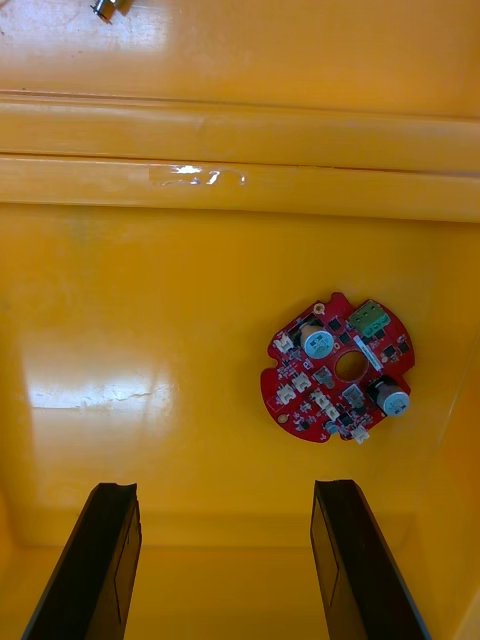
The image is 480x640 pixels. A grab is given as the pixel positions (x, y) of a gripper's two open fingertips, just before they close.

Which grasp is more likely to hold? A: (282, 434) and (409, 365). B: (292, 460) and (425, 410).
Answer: A

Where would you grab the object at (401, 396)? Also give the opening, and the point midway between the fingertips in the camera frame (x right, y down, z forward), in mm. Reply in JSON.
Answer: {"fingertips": [[272, 426], [413, 371]], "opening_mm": 90, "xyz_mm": [66, 54, 237]}

